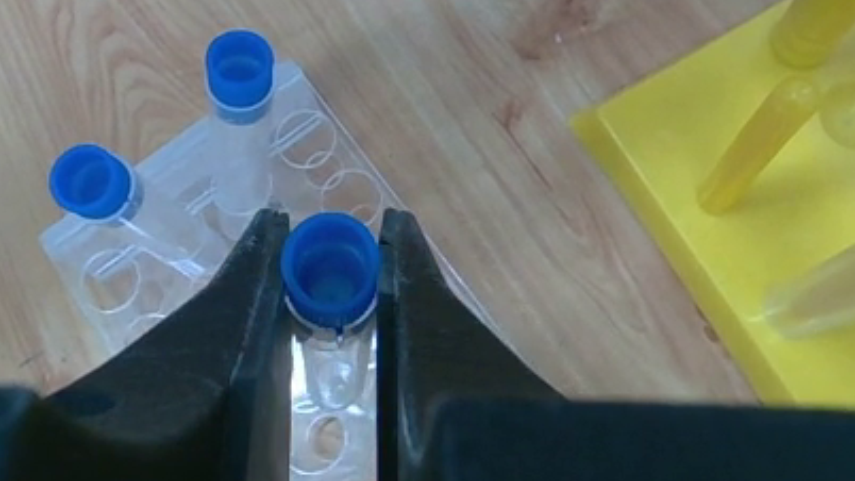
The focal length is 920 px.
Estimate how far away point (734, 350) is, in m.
0.221
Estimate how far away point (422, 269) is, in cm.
11.5
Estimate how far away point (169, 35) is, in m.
0.272
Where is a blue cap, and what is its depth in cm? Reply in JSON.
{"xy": [332, 250], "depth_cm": 11.7}
